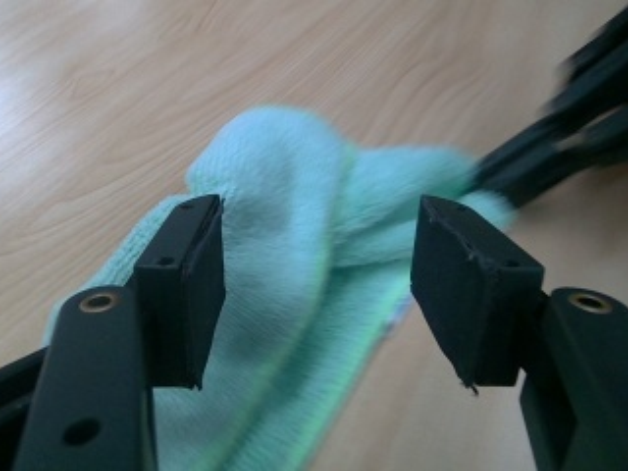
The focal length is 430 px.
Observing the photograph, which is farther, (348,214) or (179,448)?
(348,214)

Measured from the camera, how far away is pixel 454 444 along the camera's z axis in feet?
0.53

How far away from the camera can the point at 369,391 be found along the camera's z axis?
169 mm

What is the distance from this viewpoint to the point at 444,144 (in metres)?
0.25

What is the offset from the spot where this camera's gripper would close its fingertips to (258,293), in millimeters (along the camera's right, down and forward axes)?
(-21, 27, 60)

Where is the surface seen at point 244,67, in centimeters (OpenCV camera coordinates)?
(-4.4, -10.6, 26.7)

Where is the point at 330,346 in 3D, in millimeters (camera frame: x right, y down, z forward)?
(7, 46, 177)

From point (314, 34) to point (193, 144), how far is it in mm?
130

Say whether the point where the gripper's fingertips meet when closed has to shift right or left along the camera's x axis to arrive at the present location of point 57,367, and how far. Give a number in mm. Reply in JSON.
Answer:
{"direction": "left", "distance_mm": 35}

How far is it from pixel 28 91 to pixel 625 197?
1.119 feet

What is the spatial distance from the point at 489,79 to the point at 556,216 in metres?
0.11

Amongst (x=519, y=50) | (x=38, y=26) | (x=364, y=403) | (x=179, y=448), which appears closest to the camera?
(x=179, y=448)

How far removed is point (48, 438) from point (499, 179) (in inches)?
8.09

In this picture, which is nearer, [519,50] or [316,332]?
[316,332]

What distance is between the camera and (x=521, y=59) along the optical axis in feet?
1.00

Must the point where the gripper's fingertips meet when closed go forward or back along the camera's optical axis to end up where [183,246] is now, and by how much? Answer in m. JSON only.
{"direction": "back", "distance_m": 0.023}

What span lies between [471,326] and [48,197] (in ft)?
0.66

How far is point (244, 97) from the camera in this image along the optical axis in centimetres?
25.3

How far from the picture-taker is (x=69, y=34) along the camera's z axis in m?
0.27

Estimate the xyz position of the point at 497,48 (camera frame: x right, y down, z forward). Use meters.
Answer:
(0.131, -0.134, 0.310)

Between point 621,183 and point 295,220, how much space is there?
191 millimetres

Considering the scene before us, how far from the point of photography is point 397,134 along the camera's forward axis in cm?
25.0

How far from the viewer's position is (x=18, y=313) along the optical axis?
0.17 metres

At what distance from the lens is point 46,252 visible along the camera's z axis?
0.18 metres

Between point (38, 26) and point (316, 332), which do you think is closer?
point (316, 332)

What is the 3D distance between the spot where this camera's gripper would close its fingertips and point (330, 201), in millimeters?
87

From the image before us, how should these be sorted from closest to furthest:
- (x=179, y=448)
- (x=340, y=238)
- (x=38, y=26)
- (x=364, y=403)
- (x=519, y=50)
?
(x=179, y=448) → (x=364, y=403) → (x=340, y=238) → (x=38, y=26) → (x=519, y=50)
